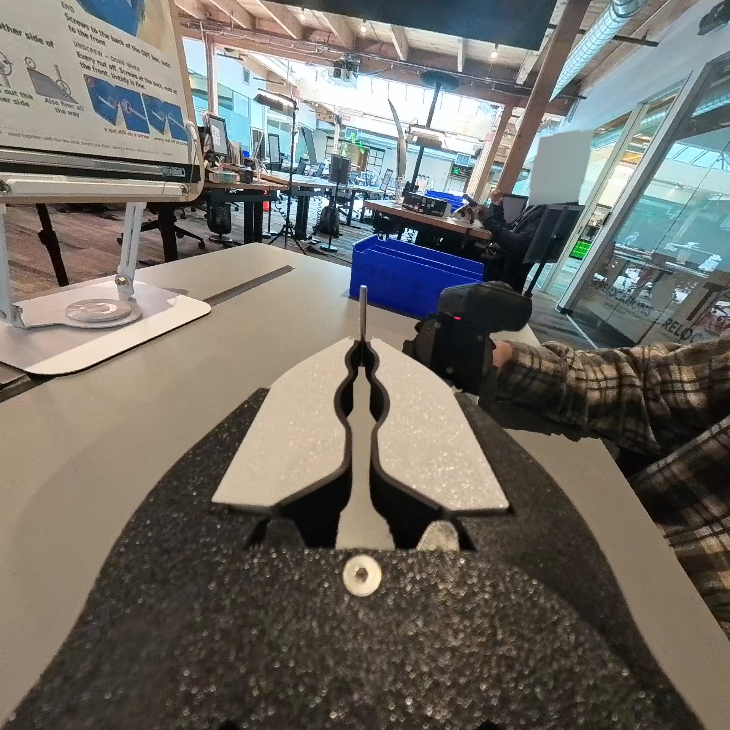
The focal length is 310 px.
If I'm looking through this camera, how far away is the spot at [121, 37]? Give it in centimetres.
~30.1 cm
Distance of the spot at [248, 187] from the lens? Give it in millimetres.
~2371 mm
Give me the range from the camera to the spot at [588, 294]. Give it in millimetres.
~3737 mm
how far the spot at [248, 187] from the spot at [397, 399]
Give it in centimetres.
~281.8 cm
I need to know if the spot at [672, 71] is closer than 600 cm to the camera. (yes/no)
yes
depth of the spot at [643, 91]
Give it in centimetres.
~365.3 cm
